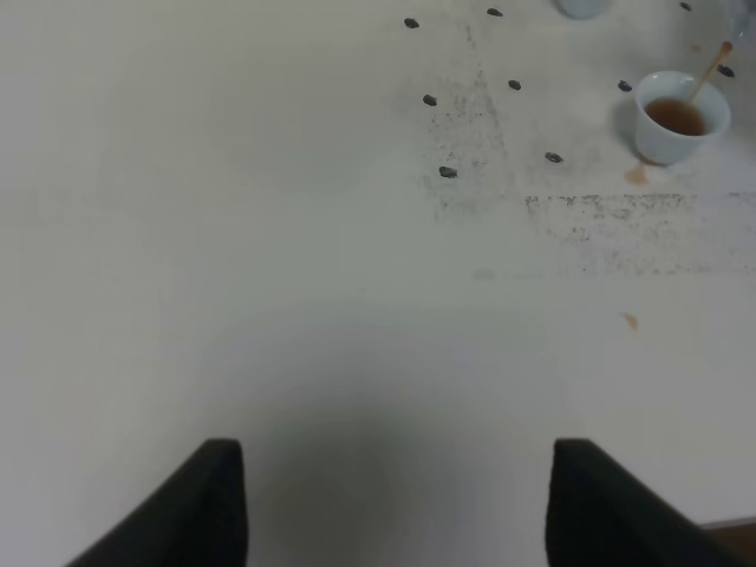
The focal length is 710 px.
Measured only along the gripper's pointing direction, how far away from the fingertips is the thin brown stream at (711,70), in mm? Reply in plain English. Along where the gripper points, the separation between its tips and the thin brown stream at (711,70) is 364 millimetres.
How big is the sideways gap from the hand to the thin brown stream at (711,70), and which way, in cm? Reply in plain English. Centering the tool tip on the thin brown stream at (711,70) calls for a sideways translation of 20.2 centimetres right.
